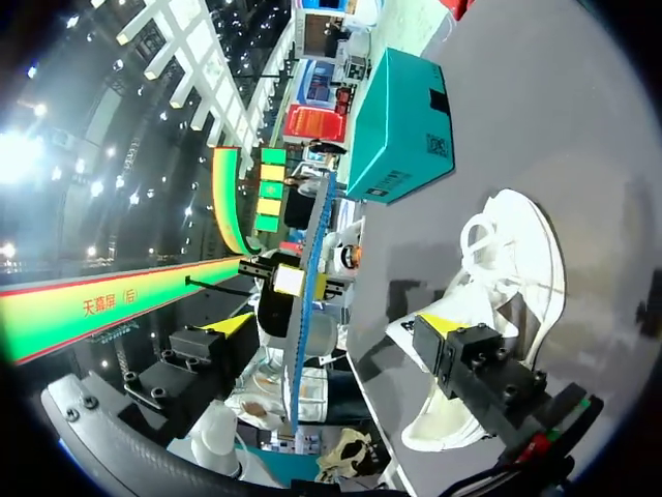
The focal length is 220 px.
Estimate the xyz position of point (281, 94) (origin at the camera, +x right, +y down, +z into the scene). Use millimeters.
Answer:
(-2207, -5877, 7440)

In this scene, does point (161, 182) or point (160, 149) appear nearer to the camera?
point (160, 149)

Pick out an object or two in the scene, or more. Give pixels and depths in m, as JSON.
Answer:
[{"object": "shoe", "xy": [498, 299], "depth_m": 0.142}]

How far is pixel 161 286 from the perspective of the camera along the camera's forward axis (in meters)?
4.765

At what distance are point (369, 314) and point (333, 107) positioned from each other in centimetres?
734.1

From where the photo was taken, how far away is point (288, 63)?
7.119m

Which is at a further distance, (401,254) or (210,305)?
(210,305)

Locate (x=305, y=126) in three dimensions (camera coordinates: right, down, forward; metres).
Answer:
(-0.990, -3.669, 6.557)

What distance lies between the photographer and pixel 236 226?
7336 mm

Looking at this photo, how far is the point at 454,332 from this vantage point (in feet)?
0.237

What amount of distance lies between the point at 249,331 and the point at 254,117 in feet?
29.640

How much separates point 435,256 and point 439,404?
0.273m

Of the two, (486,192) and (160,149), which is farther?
(160,149)

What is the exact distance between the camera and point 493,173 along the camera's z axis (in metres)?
0.245

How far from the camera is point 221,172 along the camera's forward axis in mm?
6662

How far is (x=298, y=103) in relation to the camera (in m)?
6.536

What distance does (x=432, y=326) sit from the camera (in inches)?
3.47

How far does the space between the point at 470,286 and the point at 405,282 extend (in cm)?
34.3
